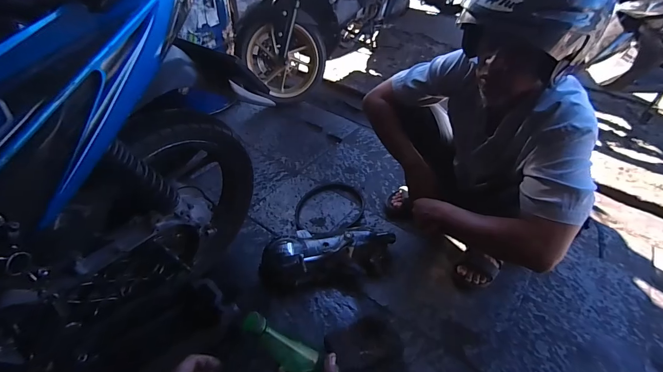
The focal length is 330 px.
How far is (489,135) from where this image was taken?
0.800 metres

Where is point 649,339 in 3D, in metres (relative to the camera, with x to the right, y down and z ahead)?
(0.817, 0.396, 0.856)

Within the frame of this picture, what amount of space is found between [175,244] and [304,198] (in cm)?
55.4

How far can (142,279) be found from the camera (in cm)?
72.3

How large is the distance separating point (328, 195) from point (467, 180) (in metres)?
0.515

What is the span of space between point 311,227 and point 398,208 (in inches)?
12.18

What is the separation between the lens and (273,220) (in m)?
1.146

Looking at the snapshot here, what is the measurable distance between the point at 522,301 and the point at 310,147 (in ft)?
3.131

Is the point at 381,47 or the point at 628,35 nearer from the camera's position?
the point at 628,35

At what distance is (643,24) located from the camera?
1.386 m

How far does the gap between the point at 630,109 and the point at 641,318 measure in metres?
1.430

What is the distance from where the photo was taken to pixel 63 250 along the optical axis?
1.731 ft

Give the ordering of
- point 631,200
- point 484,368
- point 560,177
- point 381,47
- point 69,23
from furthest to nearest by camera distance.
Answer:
point 381,47, point 631,200, point 484,368, point 560,177, point 69,23

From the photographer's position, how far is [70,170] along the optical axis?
1.430 ft

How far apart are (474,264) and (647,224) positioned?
0.728m

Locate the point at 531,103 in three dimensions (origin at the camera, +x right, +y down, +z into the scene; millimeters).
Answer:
(434, -178, 722)

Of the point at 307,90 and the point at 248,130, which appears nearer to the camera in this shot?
the point at 248,130

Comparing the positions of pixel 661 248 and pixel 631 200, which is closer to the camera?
pixel 661 248

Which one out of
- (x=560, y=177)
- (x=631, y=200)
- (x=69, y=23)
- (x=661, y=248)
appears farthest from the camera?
(x=631, y=200)

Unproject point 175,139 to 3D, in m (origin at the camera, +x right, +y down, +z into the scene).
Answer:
(-0.324, -0.096, 0.692)

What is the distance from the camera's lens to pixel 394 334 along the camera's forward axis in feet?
2.719

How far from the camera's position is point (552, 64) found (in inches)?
23.45

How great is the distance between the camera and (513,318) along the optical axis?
2.953ft
